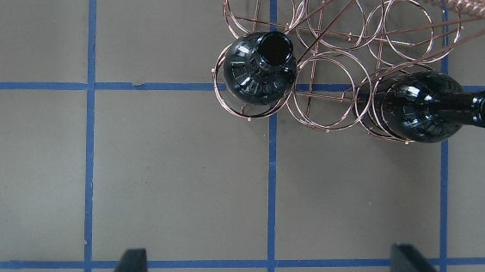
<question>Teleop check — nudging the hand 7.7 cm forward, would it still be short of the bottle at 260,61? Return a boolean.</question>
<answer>True</answer>
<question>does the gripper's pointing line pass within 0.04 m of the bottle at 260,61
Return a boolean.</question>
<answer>False</answer>
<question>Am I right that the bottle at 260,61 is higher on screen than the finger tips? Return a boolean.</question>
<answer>True</answer>
